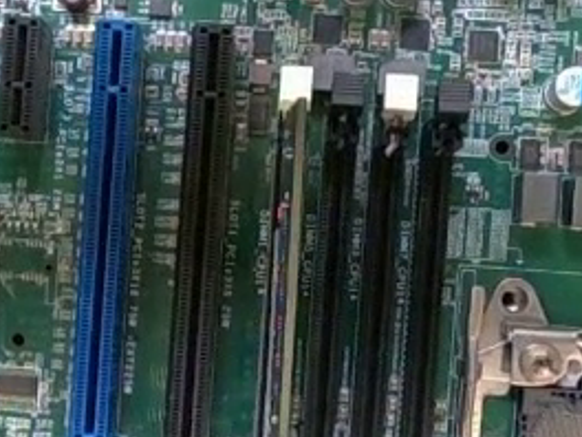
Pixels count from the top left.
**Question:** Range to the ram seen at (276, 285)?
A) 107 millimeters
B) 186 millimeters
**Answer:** B) 186 millimeters

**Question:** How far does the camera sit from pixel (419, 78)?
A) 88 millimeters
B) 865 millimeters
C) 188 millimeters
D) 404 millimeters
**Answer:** C) 188 millimeters

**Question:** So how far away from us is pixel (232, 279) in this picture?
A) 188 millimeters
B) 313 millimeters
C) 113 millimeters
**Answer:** A) 188 millimeters

